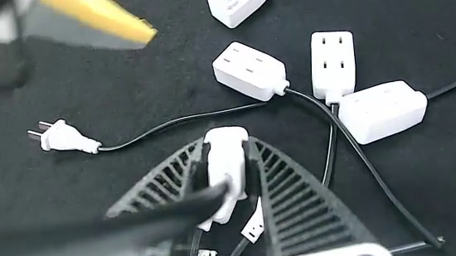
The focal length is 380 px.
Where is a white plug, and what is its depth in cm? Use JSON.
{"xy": [380, 111], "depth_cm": 23.5}
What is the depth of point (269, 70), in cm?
26.1
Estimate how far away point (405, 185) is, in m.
0.229
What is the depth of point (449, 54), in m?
0.269
